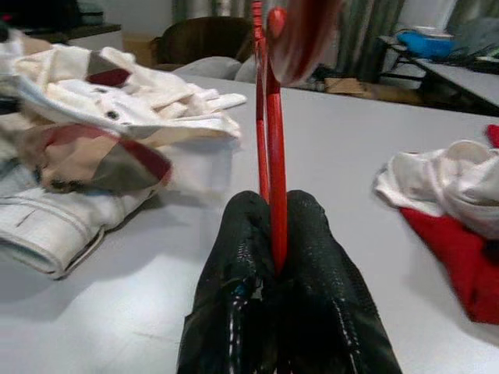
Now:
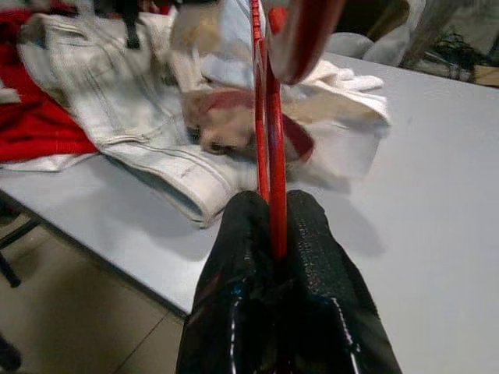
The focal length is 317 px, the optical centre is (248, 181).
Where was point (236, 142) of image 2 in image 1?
[80, 175]
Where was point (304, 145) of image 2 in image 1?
[160, 167]
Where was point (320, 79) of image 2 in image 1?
[177, 101]
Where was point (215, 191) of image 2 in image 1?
[65, 234]
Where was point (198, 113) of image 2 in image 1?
[35, 152]
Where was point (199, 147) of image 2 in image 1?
[41, 189]
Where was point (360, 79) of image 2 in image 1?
[225, 97]
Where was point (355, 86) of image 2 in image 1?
[221, 104]
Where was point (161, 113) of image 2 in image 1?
out of view
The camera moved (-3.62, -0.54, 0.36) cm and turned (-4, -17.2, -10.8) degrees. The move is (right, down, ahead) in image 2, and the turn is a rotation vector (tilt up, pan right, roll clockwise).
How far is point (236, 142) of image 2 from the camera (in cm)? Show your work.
In image 1: (80, 175)
Lens distortion: small
With the camera's turn undone = (80, 175) rotated by (4, 17.2, 10.8) degrees = (192, 134)
Disparity in x = 192 − 236 = -44 px
Pixels from centre = 192 − 248 = -56 px
Depth = (focal length × move right − pixels from centre × move ahead) ÷ disparity = (317 × (-3.62) − (-56) × 0.36) ÷ (-44) = (-1147.54 − (-20.16)) ÷ (-44) = -1127.38 ÷ (-44) = 25.6 cm
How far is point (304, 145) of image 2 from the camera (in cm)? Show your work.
In image 1: (160, 167)
Lens distortion: small
With the camera's turn undone = (160, 167) rotated by (4, 17.2, 10.8) degrees = (263, 139)
Disparity in x = 263 − 304 = -41 px
Pixels from centre = 263 − 248 = 15 px
Depth = (focal length × move right − pixels from centre × move ahead) ÷ disparity = (317 × (-3.62) − 15 × 0.36) ÷ (-41) = (-1147.54 − 5.4) ÷ (-41) = -1152.94 ÷ (-41) = 28.1 cm
